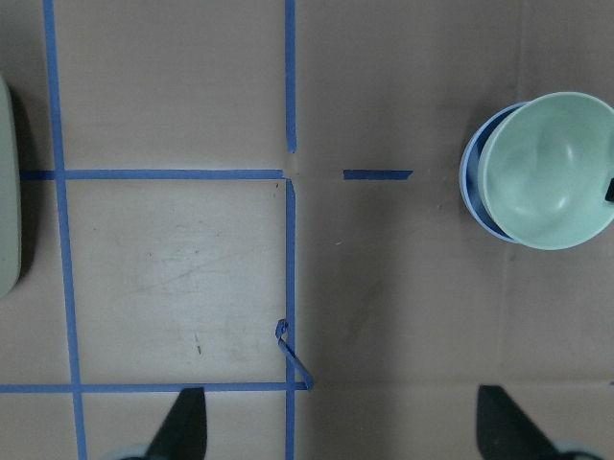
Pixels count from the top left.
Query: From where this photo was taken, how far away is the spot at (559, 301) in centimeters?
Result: 49.4
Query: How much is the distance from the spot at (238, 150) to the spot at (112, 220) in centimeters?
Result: 14.7
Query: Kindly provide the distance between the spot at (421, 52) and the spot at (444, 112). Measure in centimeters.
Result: 6.3
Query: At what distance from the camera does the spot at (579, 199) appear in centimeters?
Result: 43.9
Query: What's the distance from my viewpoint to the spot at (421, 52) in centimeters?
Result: 43.6
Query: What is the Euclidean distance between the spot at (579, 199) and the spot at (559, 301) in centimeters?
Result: 12.2
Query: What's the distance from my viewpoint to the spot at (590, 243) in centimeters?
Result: 49.3
